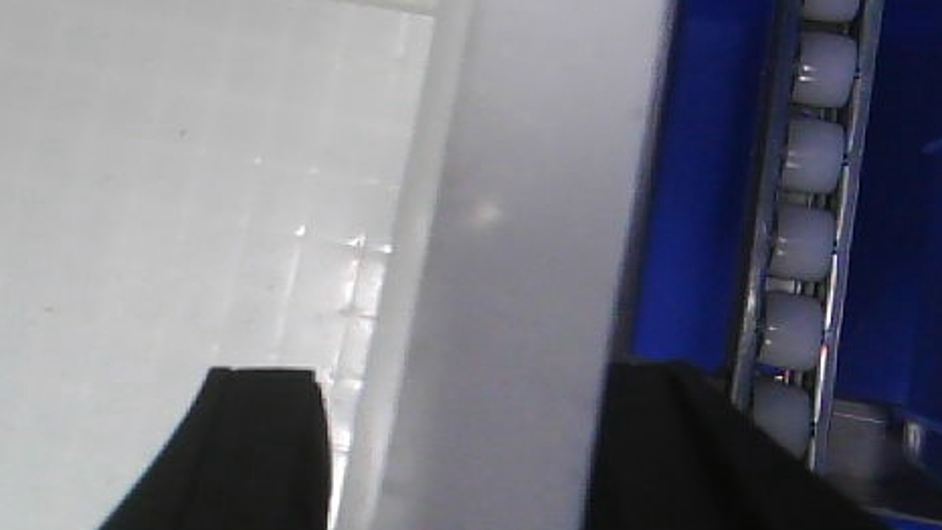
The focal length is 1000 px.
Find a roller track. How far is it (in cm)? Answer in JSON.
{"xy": [825, 83], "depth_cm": 37.7}
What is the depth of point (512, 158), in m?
0.09
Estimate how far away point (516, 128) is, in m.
0.10
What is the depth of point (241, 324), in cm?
30.8
